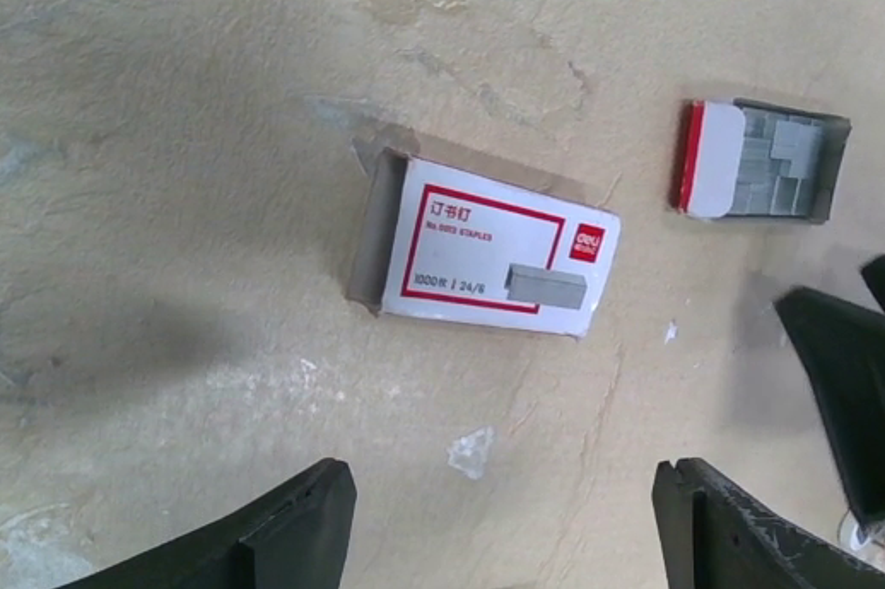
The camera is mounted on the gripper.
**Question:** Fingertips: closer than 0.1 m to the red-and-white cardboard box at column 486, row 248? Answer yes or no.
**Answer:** yes

